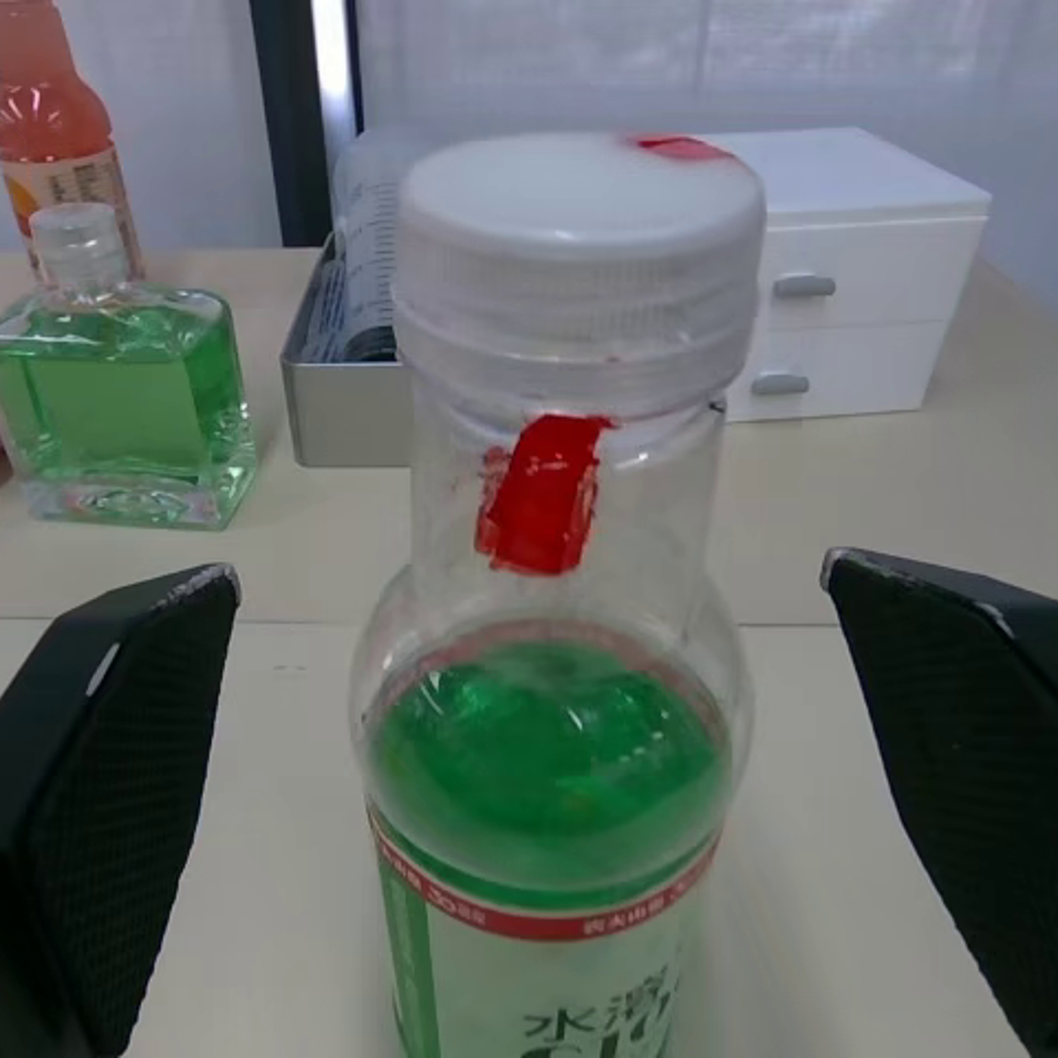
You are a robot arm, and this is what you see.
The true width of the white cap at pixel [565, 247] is 3 cm.
